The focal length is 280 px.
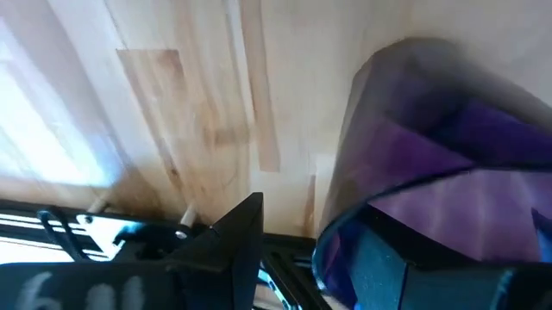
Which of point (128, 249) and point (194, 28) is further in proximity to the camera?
point (128, 249)

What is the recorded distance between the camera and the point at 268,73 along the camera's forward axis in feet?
0.570

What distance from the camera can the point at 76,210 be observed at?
1.070 feet

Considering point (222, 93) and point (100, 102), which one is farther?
point (100, 102)

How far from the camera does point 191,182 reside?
10.09 inches

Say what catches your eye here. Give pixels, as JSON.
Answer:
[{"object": "cup", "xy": [431, 146]}]

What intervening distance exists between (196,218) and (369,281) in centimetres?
23.5

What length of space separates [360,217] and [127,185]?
10.30 inches

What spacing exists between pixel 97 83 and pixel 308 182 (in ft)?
0.578

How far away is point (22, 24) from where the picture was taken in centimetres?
18.3

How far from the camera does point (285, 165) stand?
22.1 centimetres

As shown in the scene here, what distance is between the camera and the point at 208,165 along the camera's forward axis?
238mm

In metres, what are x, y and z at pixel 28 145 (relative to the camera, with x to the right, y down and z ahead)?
(-0.241, -0.012, 0.266)

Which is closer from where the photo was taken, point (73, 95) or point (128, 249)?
point (73, 95)

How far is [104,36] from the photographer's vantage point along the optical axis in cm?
17.8

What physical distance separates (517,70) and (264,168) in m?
0.169

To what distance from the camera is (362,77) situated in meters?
0.148

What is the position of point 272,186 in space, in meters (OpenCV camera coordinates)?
(-0.005, 0.025, 0.239)
